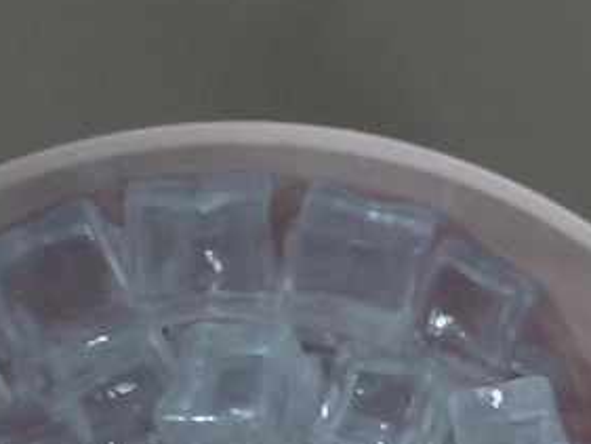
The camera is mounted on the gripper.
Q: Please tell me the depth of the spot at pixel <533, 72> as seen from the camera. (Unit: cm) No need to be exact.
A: About 25cm
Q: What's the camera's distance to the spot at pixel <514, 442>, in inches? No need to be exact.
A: About 7in
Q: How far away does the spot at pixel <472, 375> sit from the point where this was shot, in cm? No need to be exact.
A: About 17cm
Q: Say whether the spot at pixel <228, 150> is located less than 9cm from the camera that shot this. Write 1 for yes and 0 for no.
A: 0
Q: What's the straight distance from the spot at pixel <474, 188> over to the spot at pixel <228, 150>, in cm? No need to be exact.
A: About 4cm
